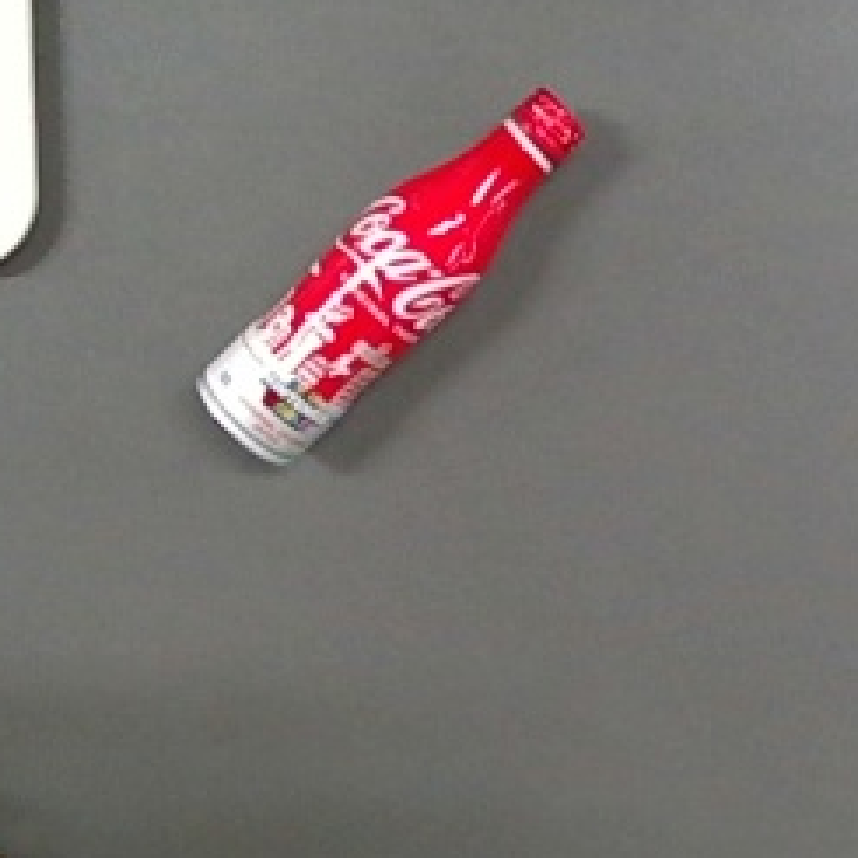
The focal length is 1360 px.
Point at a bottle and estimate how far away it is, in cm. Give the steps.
Pixel: (414, 250)
Endpoints: (231, 435), (567, 106)
Apparent size = √((567 - 231)² + (435 - 106)²) = 470 px
Real size ≈ 18.9 cm
Distance = focal length × real size / apparent size = 1360 × 18.9 / 470 = 54.7 cm
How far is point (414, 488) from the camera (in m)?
0.598
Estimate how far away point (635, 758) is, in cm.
61.4
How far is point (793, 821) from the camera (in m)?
0.617
